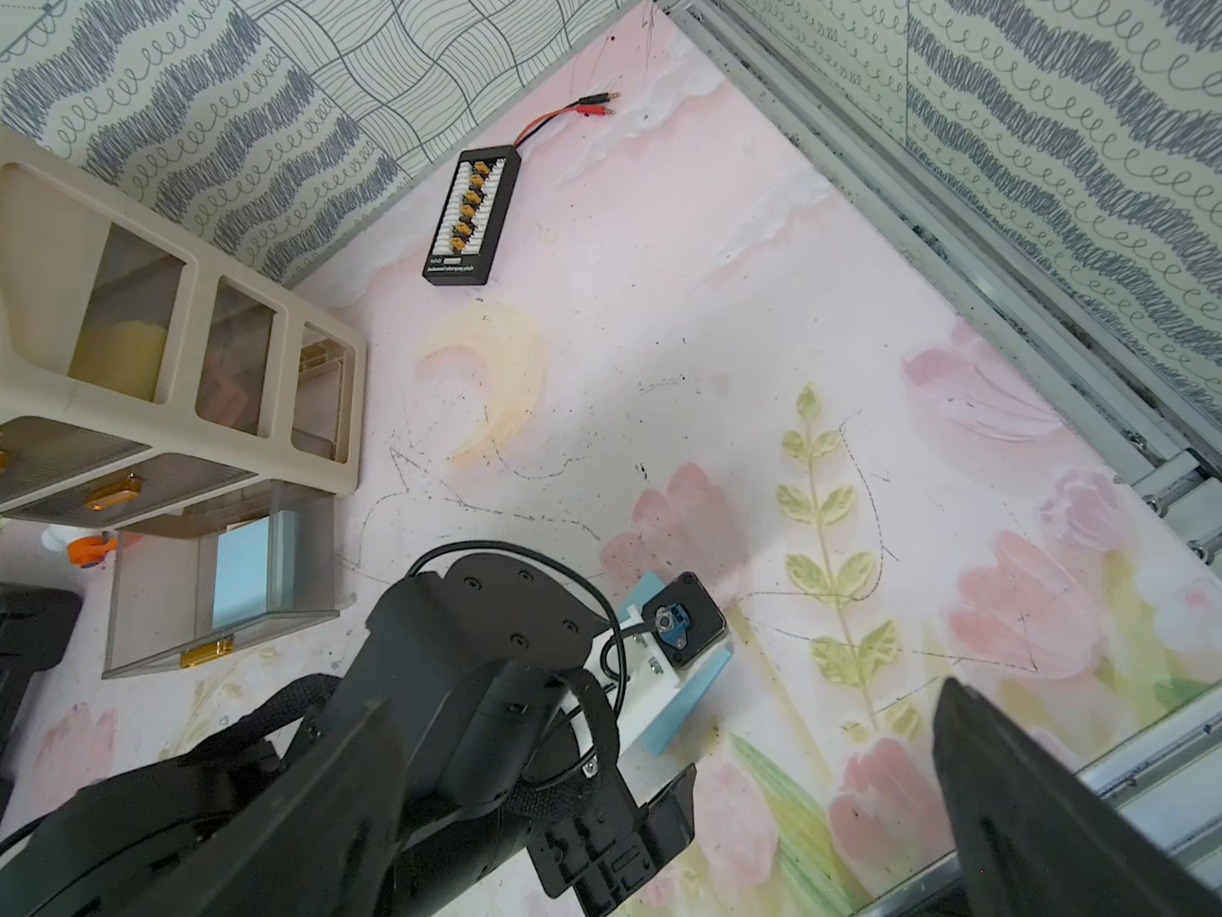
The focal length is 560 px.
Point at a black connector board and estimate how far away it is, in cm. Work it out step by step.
Position in the image: (467, 231)
Edge pixels: (452, 285), (493, 147)
Size in the image = √((493 − 452)² + (285 − 147)²) = 144 px
Actual size ≈ 14.6 cm
Distance from the camera = focal length × actual size / size in the image = 560 × 14.6 / 144 = 56.8 cm
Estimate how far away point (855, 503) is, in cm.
37.2
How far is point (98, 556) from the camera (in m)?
0.59
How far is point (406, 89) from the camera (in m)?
0.59
